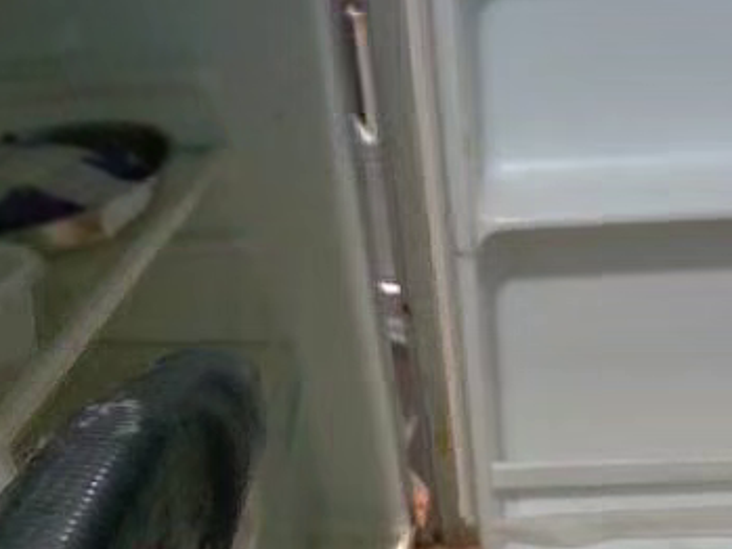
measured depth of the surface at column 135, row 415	3.0 in.
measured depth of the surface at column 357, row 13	23.8 in.
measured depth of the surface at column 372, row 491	33.1 in.
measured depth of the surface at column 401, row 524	33.6 in.
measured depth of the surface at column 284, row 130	25.5 in.
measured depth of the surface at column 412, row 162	25.5 in.
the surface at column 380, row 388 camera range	29.9 in.
